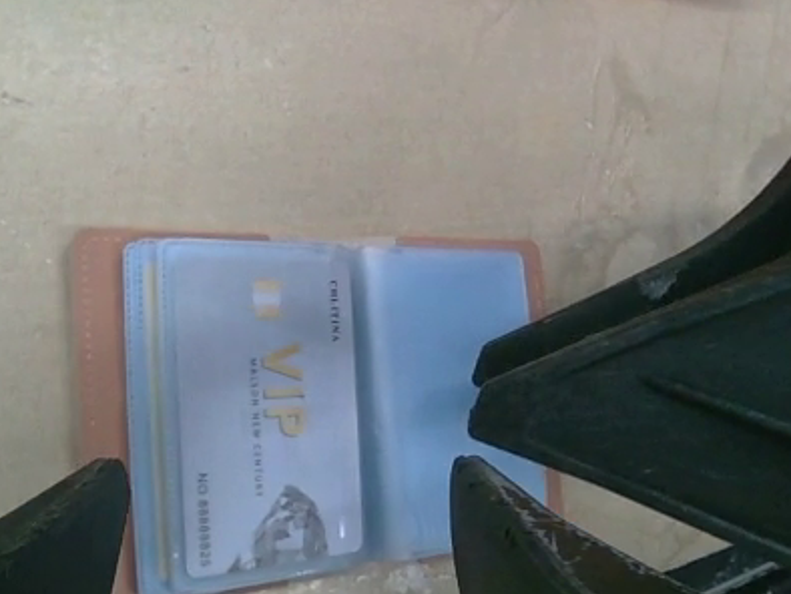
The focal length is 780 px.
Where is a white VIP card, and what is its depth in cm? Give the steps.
Position in the image: (259, 336)
Edge pixels: (254, 243), (270, 568)
Apparent size = √((270 − 254)² + (568 − 243)²) = 325 px
Actual size ≈ 9.0 cm
Distance from the camera = focal length × actual size ÷ apparent size = 780 × 9.0 ÷ 325 = 21.6 cm
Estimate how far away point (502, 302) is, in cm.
26.0
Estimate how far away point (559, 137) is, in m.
0.294
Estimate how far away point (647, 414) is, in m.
0.155
